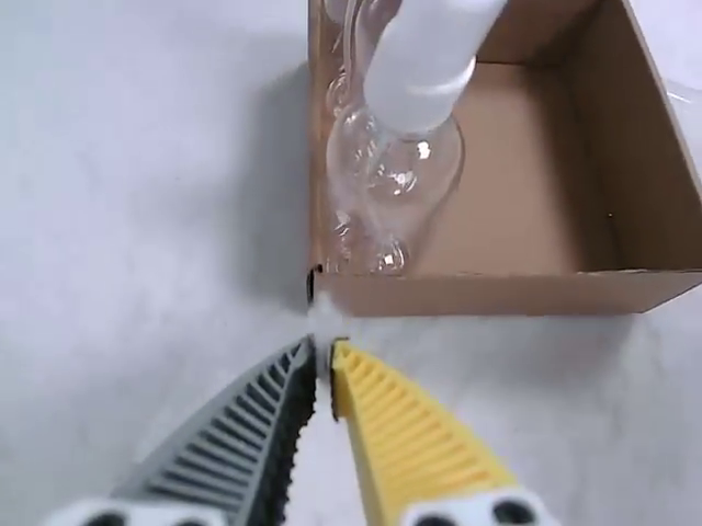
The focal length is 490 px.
**I'd like the distance from the camera to the spot at column 101, row 464.
A. 8.8 centimeters B. 18.6 centimeters**
B

**Which is nearer to the camera, would you say: the spot at column 663, row 284 or the spot at column 170, row 172?
A. the spot at column 663, row 284 B. the spot at column 170, row 172**
A

**What distance separates the spot at column 129, row 449 from the spot at column 170, row 172?
A. 12.6 centimeters B. 27.3 centimeters**
A

**I'm checking: the spot at column 101, row 493 further than 42 centimeters from the camera?
A. Yes B. No**
B

**Of the two, the spot at column 129, row 449 and the spot at column 90, row 176, which one is farther back?
A. the spot at column 90, row 176 B. the spot at column 129, row 449**
A

